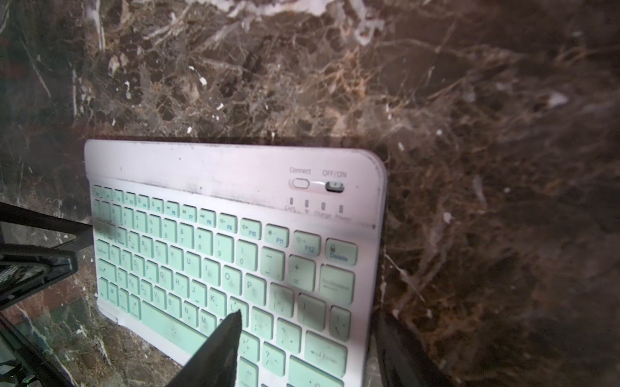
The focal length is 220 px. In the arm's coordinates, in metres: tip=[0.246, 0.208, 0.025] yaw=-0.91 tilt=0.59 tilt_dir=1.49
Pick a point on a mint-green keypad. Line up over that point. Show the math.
Mint-green keypad: pixel (246, 260)
Going straight down, the gripper lands at: (312, 316)
Gap right in the image ≈ -0.037 m
Gap up in the image ≈ 0.019 m
Image right, in the arm's axes = (cos(yaw), sin(yaw)) = (cos(-0.91), sin(-0.91)) = (0.614, -0.790)
Image up, in the arm's axes = (-sin(yaw), cos(yaw)) = (0.790, 0.614)
Move = gap right × image right + gap up × image up = -0.037 × (0.614, -0.790) + 0.019 × (0.790, 0.614) = (-0.008, 0.041) m
Goal = tip + move = (0.246, 0.208) + (-0.008, 0.041) = (0.238, 0.249) m
Distance to move = √((-0.008)² + 0.041²) = 0.042 m
Lined up to begin with (within 0.02 m)? 0.042 ≥ 0.02, so no
